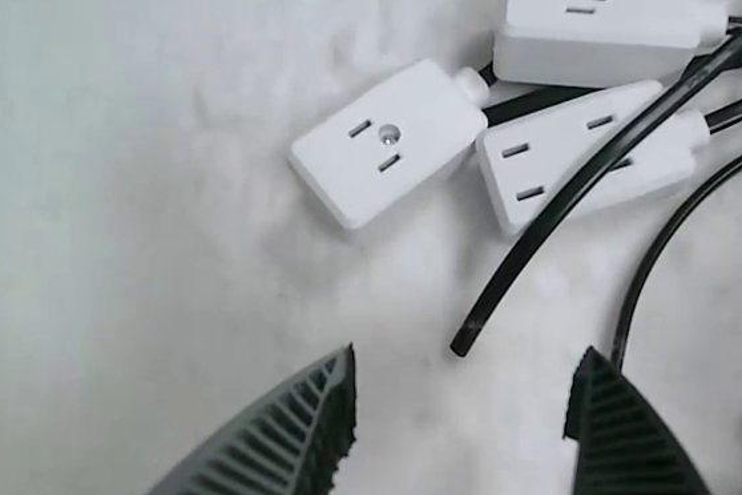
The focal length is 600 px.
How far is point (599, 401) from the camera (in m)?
0.105
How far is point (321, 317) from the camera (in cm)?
16.4
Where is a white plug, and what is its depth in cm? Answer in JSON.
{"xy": [407, 132], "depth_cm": 13.8}
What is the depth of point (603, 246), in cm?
15.0
